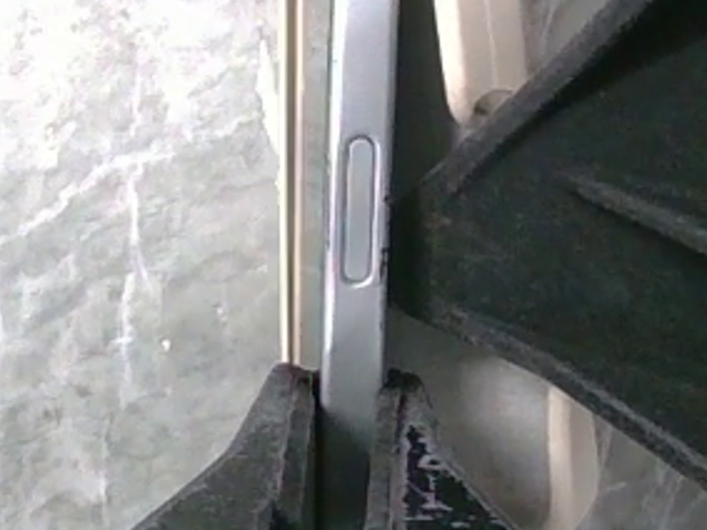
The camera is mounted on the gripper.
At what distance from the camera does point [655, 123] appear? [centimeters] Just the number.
10.6
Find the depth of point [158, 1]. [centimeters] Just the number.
22.9
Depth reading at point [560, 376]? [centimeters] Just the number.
12.2
